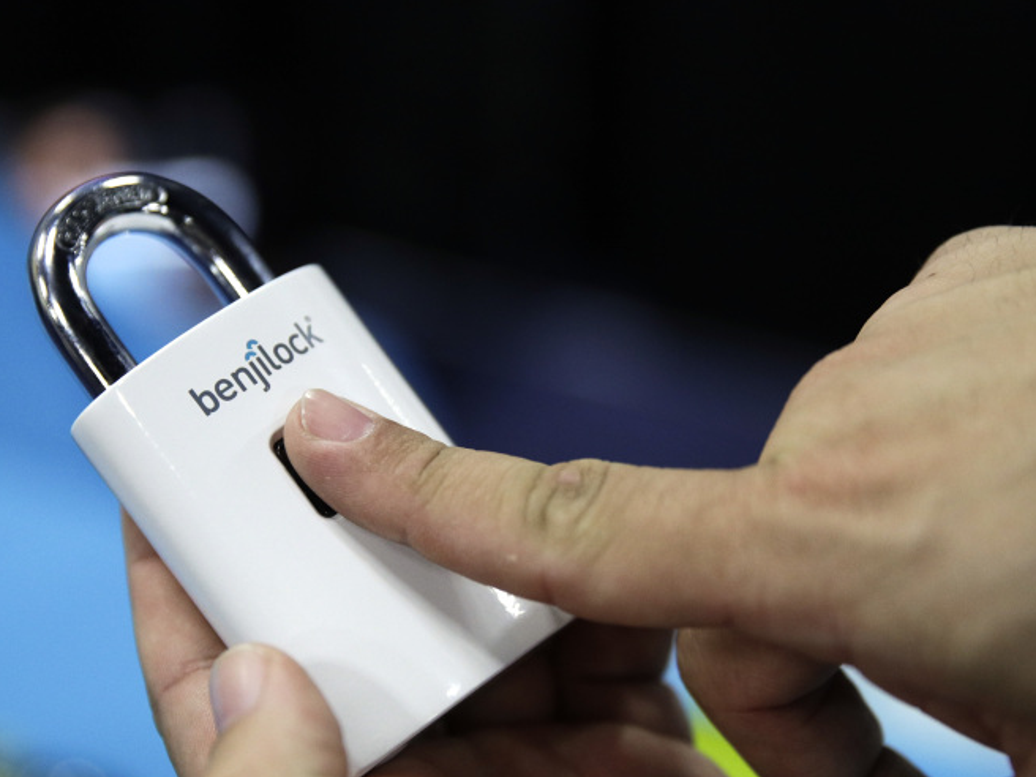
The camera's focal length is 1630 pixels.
(1) How broad is the padlock?
Solution: Approx. 4.0 cm
(2) What distance is the padlock from the camera at?
Solution: Approx. 22.1 cm
(3) What does the metal shackle at (109, 220) measure across?
Solution: Approx. 3.0 cm
(4) What's the overall length of the padlock?
Solution: Approx. 8.7 cm
(5) Please tell me the depth of the metal shackle at (109, 220) as seen from the camera.
Solution: Approx. 23.4 cm
